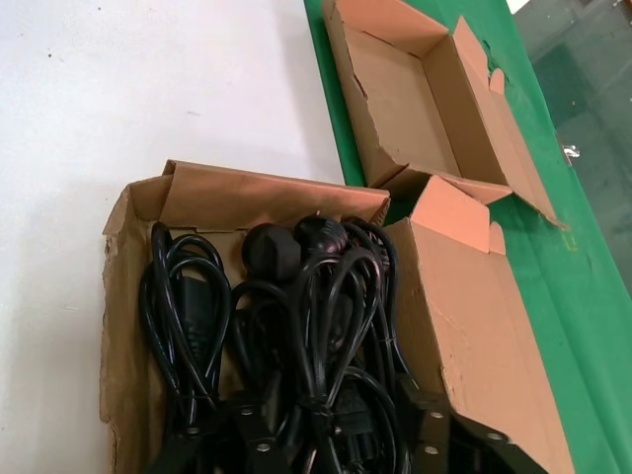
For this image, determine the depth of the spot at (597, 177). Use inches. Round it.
around 123 in
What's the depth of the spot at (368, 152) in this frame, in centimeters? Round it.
around 36 cm
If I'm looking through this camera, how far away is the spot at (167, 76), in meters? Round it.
around 0.30 m
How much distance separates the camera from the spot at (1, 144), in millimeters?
around 217 mm
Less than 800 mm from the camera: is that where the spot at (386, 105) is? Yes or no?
yes
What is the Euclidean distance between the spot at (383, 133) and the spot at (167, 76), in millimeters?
around 228 mm
